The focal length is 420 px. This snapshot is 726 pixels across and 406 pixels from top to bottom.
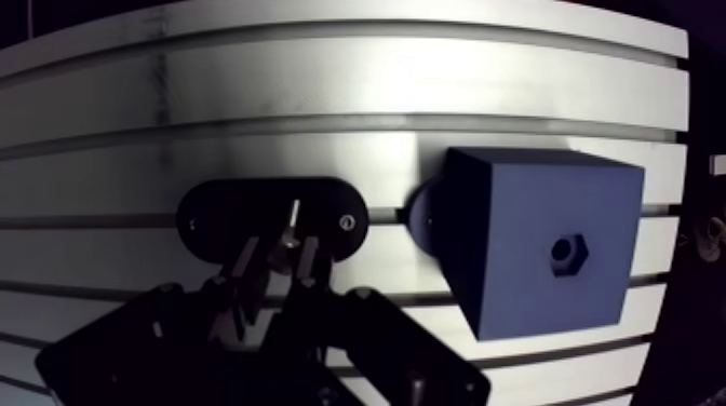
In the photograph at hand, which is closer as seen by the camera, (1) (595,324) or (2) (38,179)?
(1) (595,324)

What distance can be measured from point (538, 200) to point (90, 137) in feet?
0.81

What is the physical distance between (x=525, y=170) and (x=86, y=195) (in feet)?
0.79

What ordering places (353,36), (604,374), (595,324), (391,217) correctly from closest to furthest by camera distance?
(595,324), (353,36), (391,217), (604,374)

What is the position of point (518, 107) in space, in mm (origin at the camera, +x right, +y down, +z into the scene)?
(86, -58, 207)

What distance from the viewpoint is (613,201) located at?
14.7cm

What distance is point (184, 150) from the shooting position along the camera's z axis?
0.692 feet

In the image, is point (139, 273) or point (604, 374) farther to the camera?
point (604, 374)

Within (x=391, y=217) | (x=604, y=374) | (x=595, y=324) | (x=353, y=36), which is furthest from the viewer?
(x=604, y=374)

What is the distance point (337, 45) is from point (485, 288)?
137mm

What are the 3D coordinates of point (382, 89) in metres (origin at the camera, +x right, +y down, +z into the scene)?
(0.012, -0.064, 0.204)

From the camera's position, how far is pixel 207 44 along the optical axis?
203mm

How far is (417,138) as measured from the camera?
0.21 metres

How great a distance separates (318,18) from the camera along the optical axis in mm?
195

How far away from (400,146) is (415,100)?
2.5 centimetres

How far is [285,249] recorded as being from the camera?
176mm

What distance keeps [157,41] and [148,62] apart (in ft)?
0.04

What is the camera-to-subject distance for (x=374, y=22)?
20.1cm

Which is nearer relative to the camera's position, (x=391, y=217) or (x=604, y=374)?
(x=391, y=217)

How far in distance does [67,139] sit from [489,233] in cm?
24.8

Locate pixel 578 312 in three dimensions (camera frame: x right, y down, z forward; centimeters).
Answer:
(9.6, 4.3, 15.9)

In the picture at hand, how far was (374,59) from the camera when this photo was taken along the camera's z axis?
0.20 meters

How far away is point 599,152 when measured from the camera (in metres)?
0.21
